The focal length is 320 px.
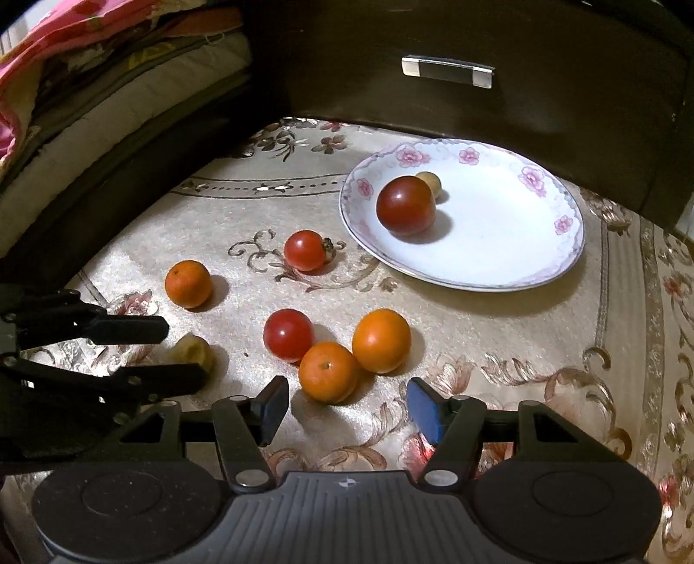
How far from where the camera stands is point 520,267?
188 mm

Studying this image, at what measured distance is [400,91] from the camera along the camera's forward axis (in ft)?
0.932

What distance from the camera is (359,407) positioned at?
0.528ft

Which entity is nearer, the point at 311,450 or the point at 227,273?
the point at 311,450

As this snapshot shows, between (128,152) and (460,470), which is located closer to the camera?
(460,470)

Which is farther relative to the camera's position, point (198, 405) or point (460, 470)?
point (198, 405)

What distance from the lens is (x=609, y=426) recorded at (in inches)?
4.93

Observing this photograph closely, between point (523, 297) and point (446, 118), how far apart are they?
212 mm

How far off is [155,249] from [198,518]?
28.2 cm

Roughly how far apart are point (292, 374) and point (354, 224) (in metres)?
0.101

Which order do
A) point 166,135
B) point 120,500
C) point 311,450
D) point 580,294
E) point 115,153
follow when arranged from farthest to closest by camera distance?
point 166,135
point 115,153
point 580,294
point 311,450
point 120,500

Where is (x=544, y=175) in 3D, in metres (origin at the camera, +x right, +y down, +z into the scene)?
(0.161, -0.107, 0.213)

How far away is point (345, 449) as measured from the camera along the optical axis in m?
0.148

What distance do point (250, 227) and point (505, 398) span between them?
23.1 cm

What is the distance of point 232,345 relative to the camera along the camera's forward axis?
7.57 inches

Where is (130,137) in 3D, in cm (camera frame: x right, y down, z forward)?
(-24.6, -19.0, 26.5)

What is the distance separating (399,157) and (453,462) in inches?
10.12

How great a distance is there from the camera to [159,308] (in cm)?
21.5

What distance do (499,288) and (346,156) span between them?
0.753ft

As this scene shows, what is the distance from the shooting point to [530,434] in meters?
0.064

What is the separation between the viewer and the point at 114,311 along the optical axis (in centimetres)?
21.7

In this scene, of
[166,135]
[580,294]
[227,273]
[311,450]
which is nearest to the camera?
[311,450]

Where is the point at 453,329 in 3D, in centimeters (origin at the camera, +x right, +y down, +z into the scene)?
(6.1, 1.4, 18.1)
